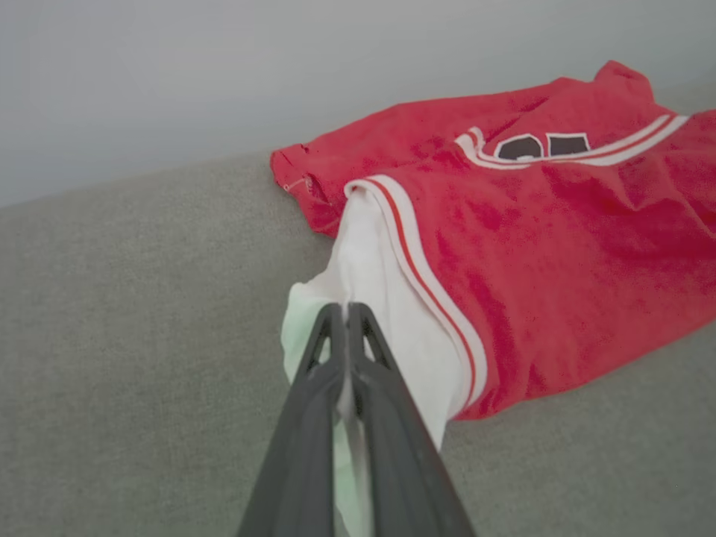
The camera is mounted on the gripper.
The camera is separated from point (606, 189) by 22.4 centimeters.
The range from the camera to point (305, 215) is 23.7 centimeters.
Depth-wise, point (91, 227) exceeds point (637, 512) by 7.3 centimeters.
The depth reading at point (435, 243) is 19.4 centimeters.
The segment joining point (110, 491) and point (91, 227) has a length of 16.4 centimeters.
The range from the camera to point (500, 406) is 18.1 centimeters.
